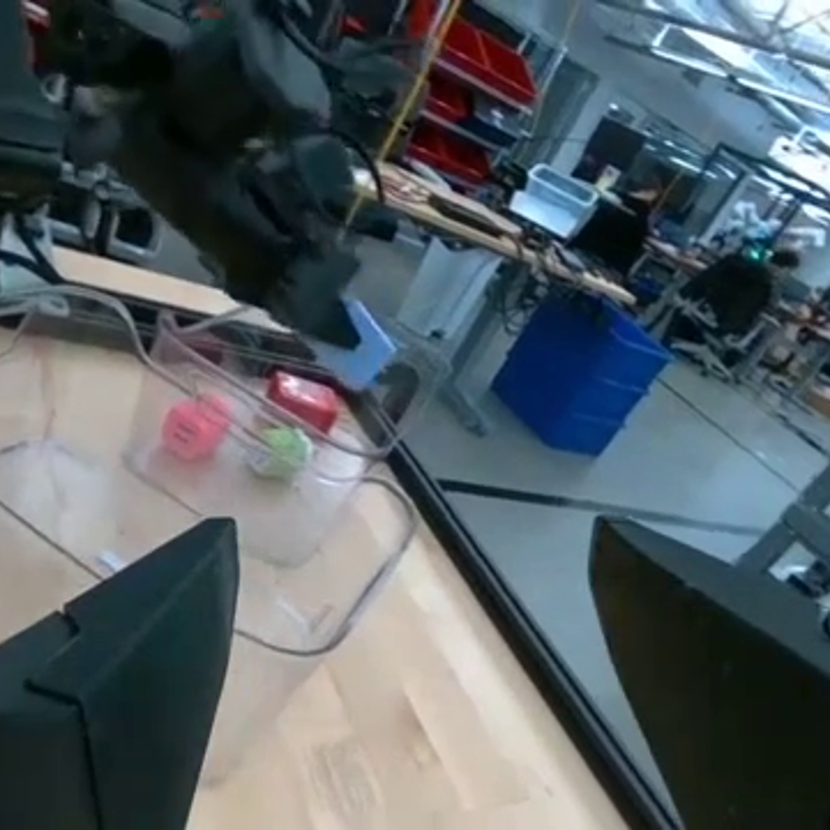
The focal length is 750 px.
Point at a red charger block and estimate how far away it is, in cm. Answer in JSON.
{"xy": [194, 425], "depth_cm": 48.7}
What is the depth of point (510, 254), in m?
2.713
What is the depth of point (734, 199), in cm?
501.4
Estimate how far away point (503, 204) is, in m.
3.015
